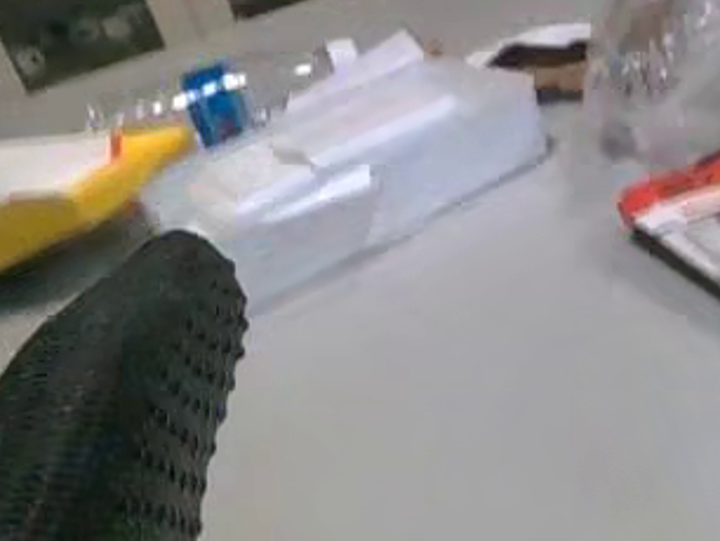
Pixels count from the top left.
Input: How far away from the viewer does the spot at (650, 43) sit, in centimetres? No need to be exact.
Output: 33 centimetres
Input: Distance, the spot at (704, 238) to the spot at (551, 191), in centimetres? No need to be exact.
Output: 8 centimetres
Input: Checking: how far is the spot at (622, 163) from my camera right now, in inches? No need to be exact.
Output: 13 inches
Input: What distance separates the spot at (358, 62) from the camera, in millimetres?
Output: 457 millimetres
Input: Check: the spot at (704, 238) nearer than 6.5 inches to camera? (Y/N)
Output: N
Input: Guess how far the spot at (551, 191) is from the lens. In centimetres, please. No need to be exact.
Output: 33 centimetres
